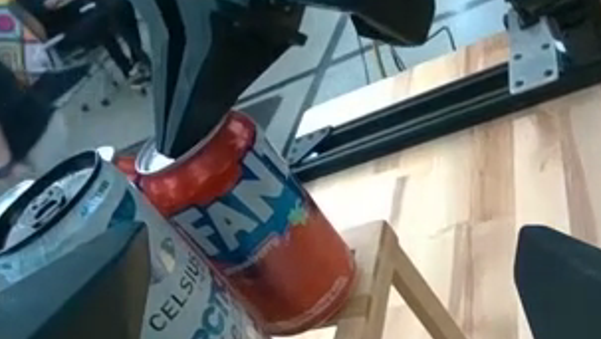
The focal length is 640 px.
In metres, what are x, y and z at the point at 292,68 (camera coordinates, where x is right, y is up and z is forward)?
(-0.046, 0.550, 3.467)

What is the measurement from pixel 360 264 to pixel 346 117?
0.51 m

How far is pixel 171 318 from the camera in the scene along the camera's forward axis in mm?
237

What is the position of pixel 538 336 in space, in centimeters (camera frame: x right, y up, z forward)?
(3.7, -2.6, 10.2)

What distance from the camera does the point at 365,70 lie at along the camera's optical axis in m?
2.91

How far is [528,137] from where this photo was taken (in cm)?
63.2

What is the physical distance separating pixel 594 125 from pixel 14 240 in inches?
20.75

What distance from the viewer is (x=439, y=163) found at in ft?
2.24

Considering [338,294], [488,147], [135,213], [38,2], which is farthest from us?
[38,2]

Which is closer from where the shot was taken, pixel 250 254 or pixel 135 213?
pixel 135 213

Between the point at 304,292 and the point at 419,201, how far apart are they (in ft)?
1.16

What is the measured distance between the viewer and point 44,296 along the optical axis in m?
0.08

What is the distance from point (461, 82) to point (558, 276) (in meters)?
0.68

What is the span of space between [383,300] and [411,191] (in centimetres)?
33.5

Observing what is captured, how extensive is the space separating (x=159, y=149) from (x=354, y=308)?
0.13 metres

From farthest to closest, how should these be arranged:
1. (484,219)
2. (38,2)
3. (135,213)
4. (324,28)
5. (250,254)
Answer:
1. (38,2)
2. (324,28)
3. (484,219)
4. (250,254)
5. (135,213)

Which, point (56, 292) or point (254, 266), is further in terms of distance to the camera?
point (254, 266)

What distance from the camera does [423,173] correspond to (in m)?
0.68

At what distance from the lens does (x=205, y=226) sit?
0.30 m

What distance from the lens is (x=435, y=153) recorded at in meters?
0.70

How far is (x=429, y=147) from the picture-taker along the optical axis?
2.339 feet

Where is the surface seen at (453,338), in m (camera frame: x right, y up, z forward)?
(0.097, -0.107, 0.418)
